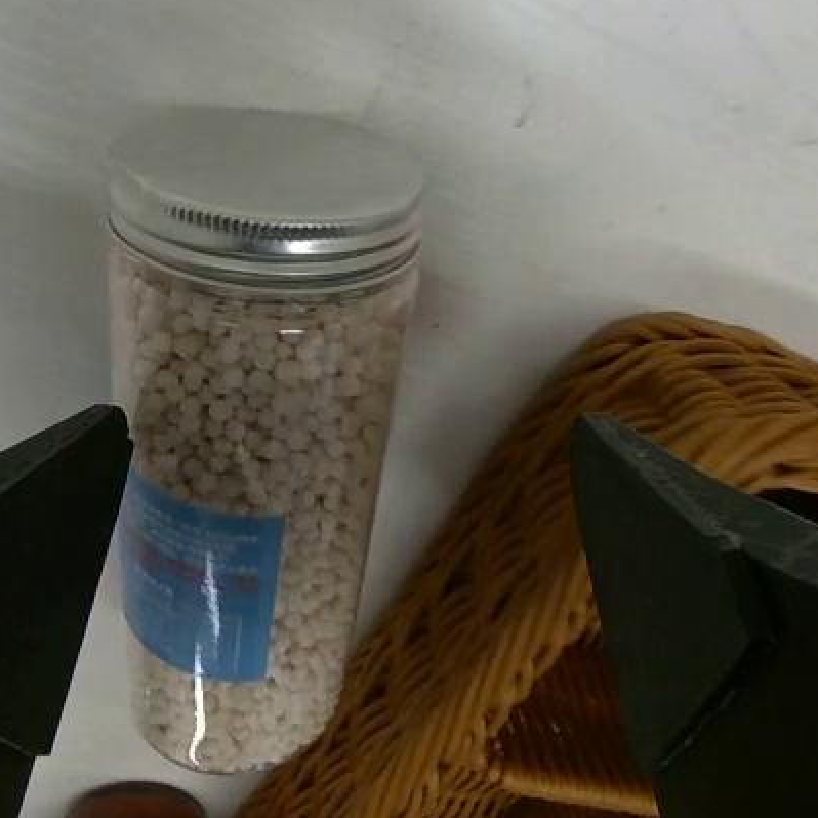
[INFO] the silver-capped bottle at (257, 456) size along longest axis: 16 centimeters
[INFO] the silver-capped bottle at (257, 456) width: 5 centimeters
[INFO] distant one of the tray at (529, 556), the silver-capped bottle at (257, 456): the tray
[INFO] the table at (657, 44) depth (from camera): 17 centimeters
